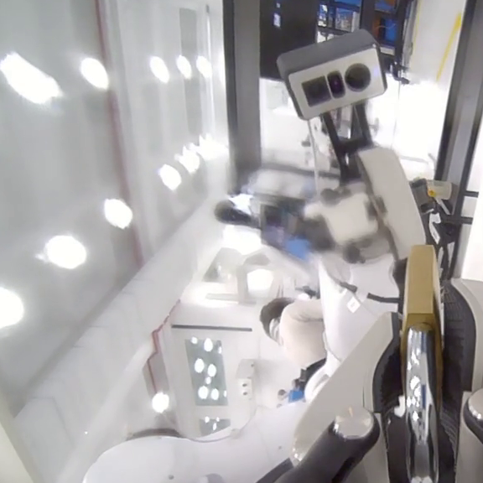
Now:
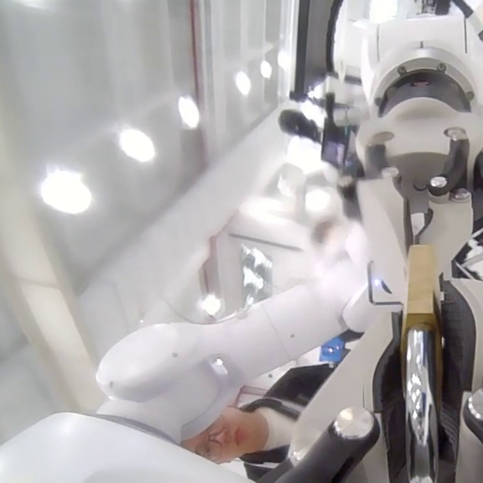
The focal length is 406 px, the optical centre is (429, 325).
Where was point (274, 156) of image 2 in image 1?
[211, 242]
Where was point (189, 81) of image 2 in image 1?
[115, 182]
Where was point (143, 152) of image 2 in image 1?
[73, 257]
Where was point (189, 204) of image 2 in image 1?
[127, 302]
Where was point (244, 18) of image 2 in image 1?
[165, 115]
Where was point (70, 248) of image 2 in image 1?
[1, 367]
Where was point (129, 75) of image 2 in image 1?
[52, 183]
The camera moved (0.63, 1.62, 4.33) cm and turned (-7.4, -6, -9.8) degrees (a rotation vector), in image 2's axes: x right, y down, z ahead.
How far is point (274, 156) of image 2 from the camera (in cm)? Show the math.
Same point in image 1: (211, 242)
Lens distortion: small
With the camera's turn undone = (211, 242) rotated by (7.4, 6, 9.8) degrees = (277, 159)
Parallax in x = 277 - 274 = 3 px, too small to triangulate
Estimated depth ≈ 522.9 cm
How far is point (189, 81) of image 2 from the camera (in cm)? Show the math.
Same point in image 1: (115, 182)
Lens distortion: too large to triangulate
Estimated depth ≈ 417.0 cm
